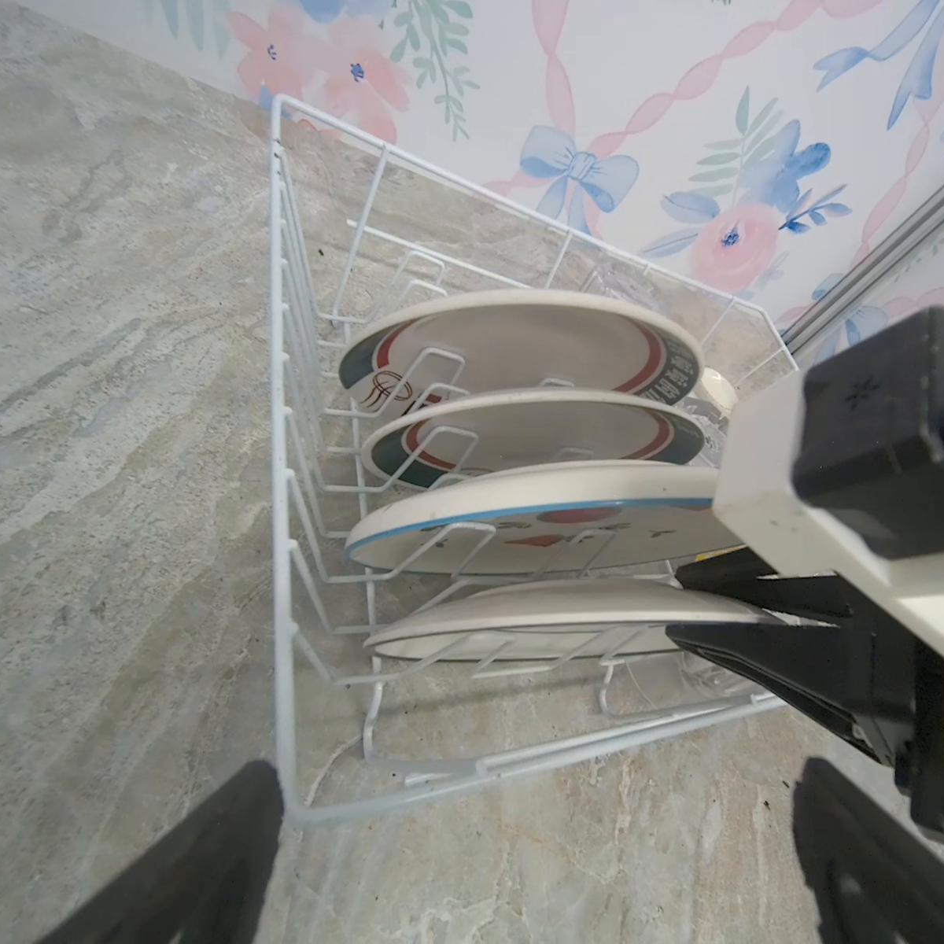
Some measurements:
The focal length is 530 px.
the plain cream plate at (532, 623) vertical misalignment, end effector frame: 32 mm down.
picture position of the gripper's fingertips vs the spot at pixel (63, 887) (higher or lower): Higher.
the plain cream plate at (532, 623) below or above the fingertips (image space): Above.
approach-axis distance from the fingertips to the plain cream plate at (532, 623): 79 mm.
